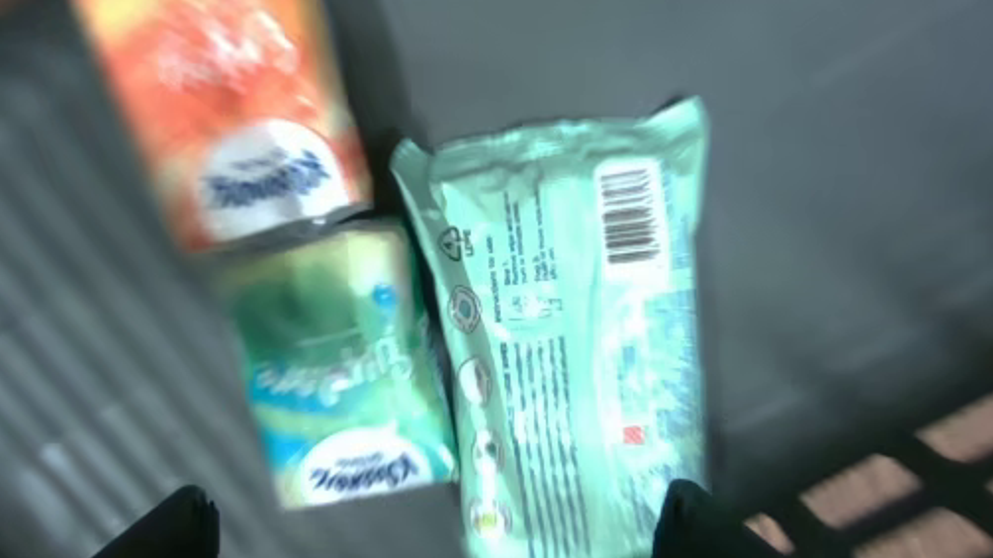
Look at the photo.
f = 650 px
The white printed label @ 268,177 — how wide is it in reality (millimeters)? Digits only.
24

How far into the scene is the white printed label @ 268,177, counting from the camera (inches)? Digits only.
6

